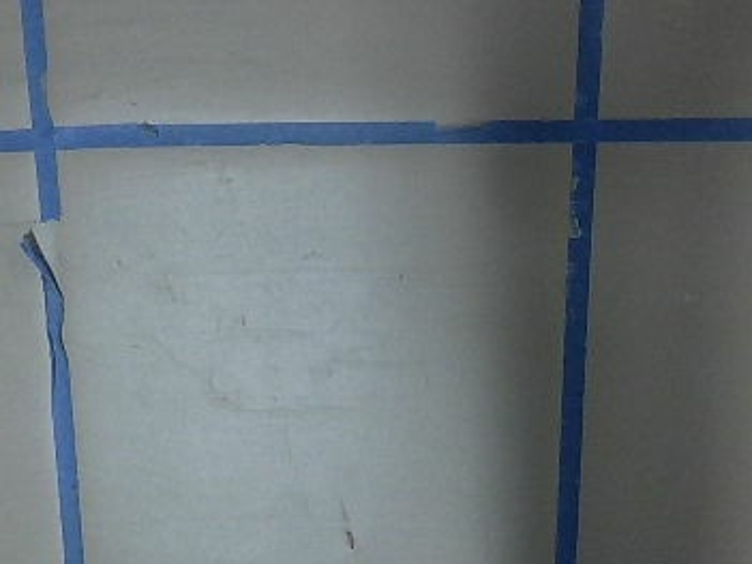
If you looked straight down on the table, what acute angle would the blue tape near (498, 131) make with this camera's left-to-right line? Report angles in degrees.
0
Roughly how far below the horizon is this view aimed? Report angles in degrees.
78
